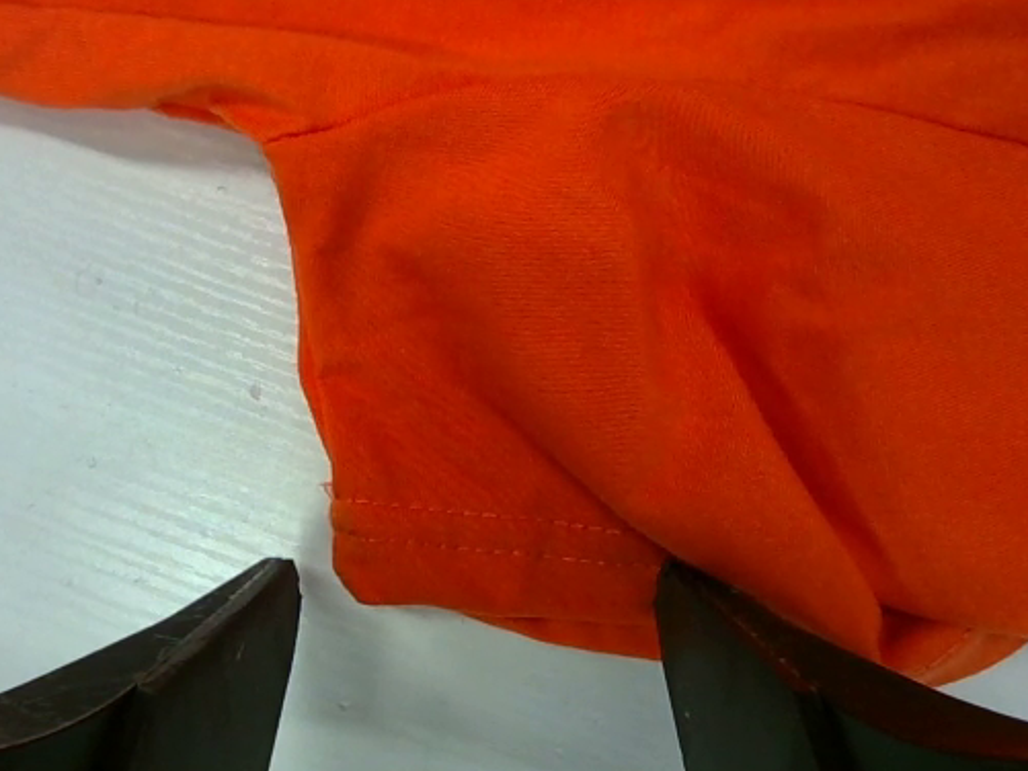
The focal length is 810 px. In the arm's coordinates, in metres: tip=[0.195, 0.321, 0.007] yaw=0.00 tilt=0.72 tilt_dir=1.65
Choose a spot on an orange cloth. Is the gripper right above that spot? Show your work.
Orange cloth: at (733, 275)
Where the gripper would land: (473, 579)
Error right in the picture ≈ 0.045 m
Error up in the picture ≈ 0.054 m
Picture right, in the arm's axes = (cos(yaw), sin(yaw)) = (cos(0.00), sin(0.00)) = (1.000, 0.000)
Picture up, in the arm's axes = (-sin(yaw), cos(yaw)) = (0.000, 1.000)
Move = error right × picture right + error up × picture up = 0.045 × (1.000, 0.000) + 0.054 × (0.000, 1.000) = (0.045, 0.054) m
Target = tip + move = (0.195, 0.321) + (0.045, 0.054) = (0.240, 0.375) m
Length of the move = √(0.045² + 0.054²) = 0.070 m
Lined up (within 0.02 m)? 0.070 ≥ 0.02, so no
